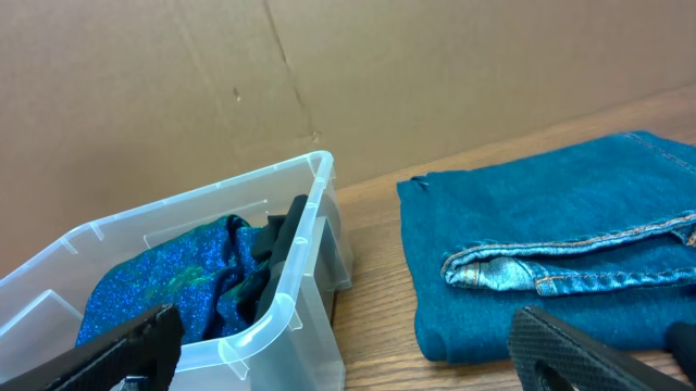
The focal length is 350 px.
farther from the fingertips — the container at pixel (x=281, y=356) or the jeans at pixel (x=555, y=231)?
Options: the container | the jeans
the jeans
hey, in this photo is the jeans at pixel (x=555, y=231) on the left or right side of the blue-green cloth at pixel (x=170, y=272)?
Options: left | right
right
When the blue-green cloth at pixel (x=170, y=272) is moved over to the container at pixel (x=281, y=356), does it end up farther from the camera or closer to it?
Options: closer | farther
closer
